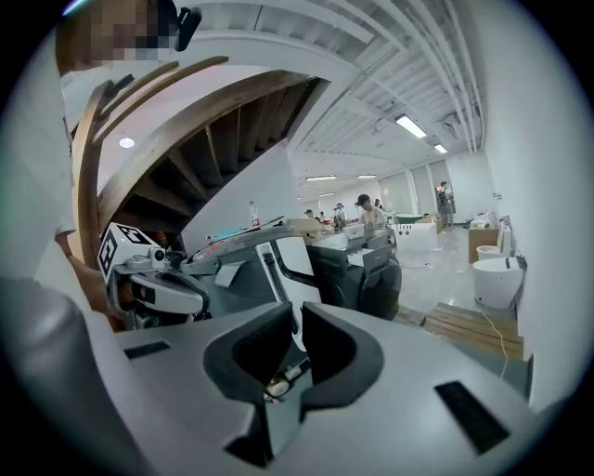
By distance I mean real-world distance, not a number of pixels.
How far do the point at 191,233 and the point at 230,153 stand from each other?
1.105 metres

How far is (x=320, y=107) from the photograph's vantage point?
52.10 inches

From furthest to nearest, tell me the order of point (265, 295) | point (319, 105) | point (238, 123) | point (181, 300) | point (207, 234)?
1. point (207, 234)
2. point (319, 105)
3. point (238, 123)
4. point (265, 295)
5. point (181, 300)

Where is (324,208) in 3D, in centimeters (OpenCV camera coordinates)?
(96.1, -94.7, 505.0)

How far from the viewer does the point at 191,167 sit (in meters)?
0.992

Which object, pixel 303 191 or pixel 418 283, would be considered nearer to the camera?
pixel 418 283

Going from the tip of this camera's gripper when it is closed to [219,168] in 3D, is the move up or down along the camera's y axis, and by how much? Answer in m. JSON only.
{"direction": "up", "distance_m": 0.854}

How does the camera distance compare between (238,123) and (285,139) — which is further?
(285,139)

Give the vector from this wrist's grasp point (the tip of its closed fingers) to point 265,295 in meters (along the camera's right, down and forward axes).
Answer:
(-0.155, 0.250, 0.548)

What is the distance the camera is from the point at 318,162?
3684 mm

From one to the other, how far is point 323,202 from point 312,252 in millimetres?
4196

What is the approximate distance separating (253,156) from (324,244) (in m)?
1.678

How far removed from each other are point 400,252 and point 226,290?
12.794 feet

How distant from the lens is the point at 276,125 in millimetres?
1496

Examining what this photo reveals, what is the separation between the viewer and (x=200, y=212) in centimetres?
158.3

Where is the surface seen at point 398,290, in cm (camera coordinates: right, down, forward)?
(86.5, 48.5, 100.5)

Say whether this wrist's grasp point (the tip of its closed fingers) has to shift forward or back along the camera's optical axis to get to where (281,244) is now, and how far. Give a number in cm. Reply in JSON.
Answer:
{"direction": "forward", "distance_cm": 63.7}

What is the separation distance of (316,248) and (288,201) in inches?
51.71

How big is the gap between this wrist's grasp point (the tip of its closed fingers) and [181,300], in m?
0.125

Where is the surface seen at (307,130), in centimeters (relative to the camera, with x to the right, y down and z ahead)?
(14.0, -155.4, 181.0)

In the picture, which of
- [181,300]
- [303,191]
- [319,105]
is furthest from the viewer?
[303,191]

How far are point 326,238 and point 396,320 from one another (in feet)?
3.483

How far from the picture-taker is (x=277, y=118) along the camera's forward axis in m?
1.362

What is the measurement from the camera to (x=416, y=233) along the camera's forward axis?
2.814 meters

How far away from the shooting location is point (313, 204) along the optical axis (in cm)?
509.3

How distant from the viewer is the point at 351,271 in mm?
828

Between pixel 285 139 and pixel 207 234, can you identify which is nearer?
pixel 207 234
